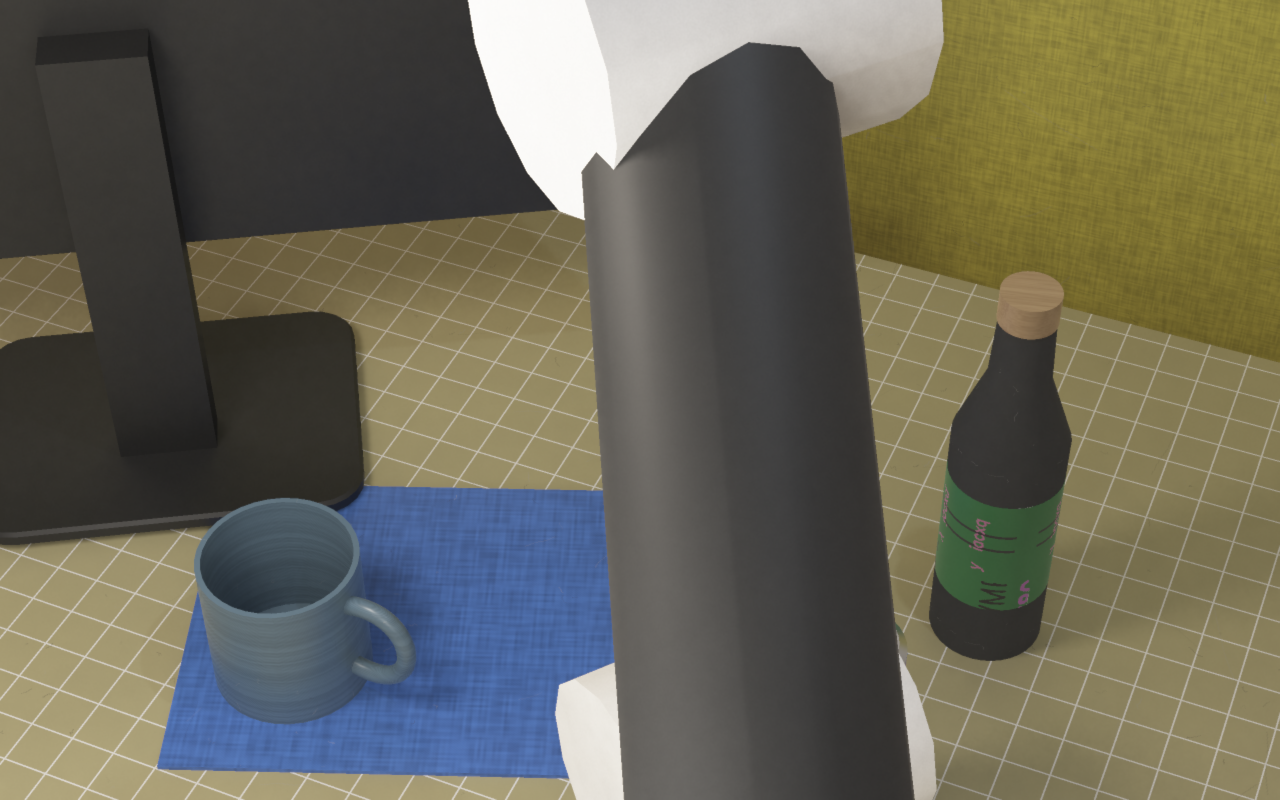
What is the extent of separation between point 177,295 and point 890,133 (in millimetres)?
510

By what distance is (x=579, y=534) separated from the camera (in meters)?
1.294

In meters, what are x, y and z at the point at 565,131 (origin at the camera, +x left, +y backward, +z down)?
(0.024, -0.737, -0.086)

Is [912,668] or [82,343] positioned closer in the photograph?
[912,668]

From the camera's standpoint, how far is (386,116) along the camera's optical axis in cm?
122.4

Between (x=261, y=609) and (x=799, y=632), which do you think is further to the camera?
(x=261, y=609)

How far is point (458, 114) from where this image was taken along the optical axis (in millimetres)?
1230

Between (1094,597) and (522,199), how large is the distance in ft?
1.251

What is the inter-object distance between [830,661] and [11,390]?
0.841 m

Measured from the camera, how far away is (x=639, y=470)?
2.220 ft

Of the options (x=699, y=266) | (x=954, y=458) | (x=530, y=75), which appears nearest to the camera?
(x=699, y=266)

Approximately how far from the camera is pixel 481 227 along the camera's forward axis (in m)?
1.500

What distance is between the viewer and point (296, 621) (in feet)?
3.754

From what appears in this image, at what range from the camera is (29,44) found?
1.165 meters

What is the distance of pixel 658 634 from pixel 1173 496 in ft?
2.375

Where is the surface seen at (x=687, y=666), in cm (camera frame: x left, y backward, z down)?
(-1.3, -64.8, 7.5)

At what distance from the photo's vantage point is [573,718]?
950 mm
